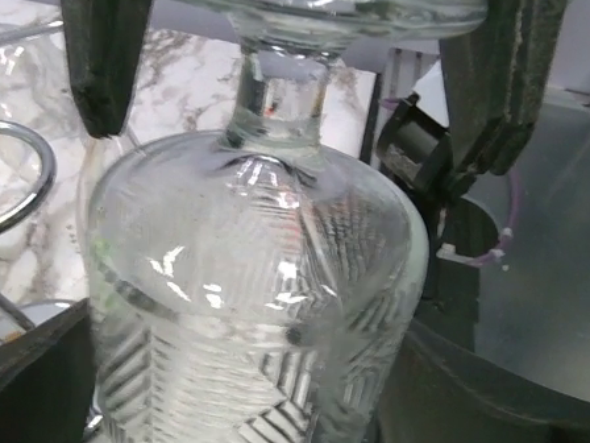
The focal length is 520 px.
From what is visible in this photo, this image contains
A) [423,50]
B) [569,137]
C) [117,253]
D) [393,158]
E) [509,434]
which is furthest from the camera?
[423,50]

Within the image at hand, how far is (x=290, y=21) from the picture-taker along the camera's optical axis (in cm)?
6.6

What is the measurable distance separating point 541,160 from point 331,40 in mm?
667

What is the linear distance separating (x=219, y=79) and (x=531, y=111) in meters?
0.650

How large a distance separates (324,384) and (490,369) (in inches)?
1.22

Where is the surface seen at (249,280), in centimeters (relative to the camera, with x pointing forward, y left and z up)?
(8.2, 0.7, -0.9)

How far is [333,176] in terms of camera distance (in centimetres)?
9.5

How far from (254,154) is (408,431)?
66 millimetres

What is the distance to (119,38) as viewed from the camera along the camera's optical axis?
0.078 meters

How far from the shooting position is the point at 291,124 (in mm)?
86

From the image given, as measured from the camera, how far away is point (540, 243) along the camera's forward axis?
0.578m

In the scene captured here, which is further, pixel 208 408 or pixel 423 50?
pixel 423 50

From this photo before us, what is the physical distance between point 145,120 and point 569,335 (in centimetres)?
51.7

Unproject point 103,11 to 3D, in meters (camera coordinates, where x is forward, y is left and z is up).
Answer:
(0.072, 0.027, 0.030)

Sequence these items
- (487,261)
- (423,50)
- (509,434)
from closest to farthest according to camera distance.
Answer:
(509,434), (487,261), (423,50)

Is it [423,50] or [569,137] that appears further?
[423,50]

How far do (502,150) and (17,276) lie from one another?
494 millimetres

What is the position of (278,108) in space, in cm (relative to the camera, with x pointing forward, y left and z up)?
(8.4, 0.3, 1.8)

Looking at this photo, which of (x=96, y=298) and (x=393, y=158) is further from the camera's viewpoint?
(x=393, y=158)

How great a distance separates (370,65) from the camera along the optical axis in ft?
2.535

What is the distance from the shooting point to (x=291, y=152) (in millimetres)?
90

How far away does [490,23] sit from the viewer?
0.254 ft

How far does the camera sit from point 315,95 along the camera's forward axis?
0.271ft
